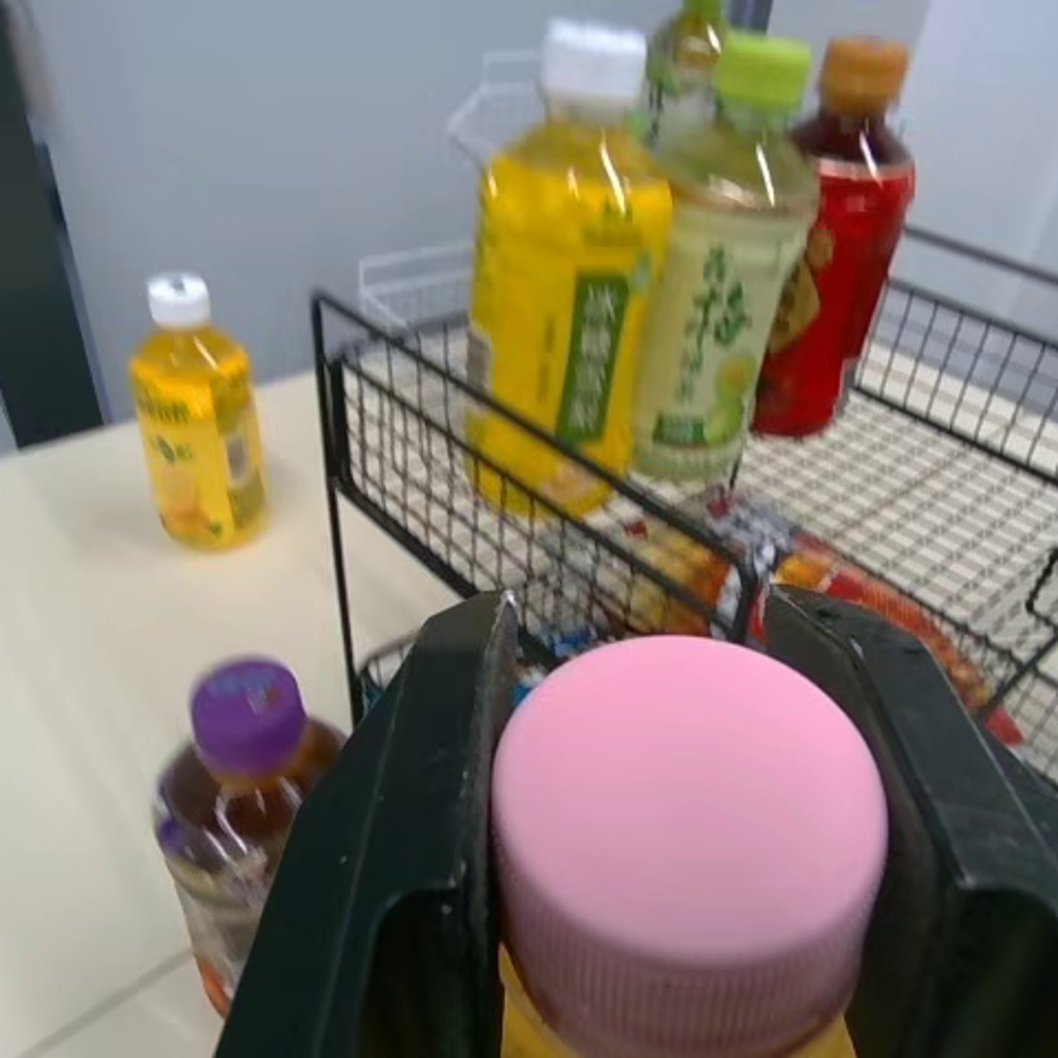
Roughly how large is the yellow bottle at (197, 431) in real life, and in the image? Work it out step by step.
Actual size ≈ 15.3 cm
Edges: (176, 274), (214, 547)
Size in the image = √((214 − 176)² + (547 − 274)²) = 276 px
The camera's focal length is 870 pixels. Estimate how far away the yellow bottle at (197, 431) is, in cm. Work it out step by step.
Depth = focal length × actual size ÷ size in the image = 870 × 15.3 ÷ 276 = 48.2 cm
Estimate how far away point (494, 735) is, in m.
0.073
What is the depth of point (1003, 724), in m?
0.407
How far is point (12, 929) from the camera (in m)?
0.327
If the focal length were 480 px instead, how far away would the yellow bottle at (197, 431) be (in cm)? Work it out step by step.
Depth = focal length × actual size ÷ size in the image = 480 × 15.3 ÷ 276 = 26.6 cm
